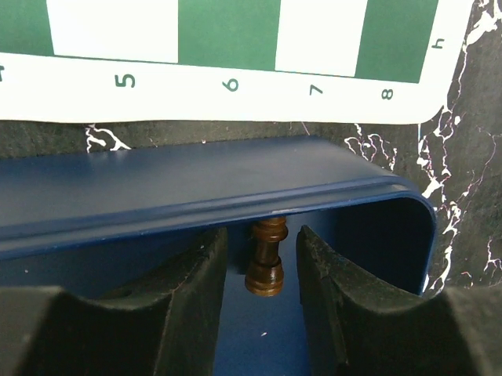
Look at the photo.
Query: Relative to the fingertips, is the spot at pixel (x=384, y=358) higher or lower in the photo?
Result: lower
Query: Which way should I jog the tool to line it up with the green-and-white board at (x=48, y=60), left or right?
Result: left
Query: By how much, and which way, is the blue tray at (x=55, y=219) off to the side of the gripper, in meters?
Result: left by 0.044 meters
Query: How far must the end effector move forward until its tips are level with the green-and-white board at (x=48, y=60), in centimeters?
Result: 1.5 centimeters
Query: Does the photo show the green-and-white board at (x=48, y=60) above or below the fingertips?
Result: above
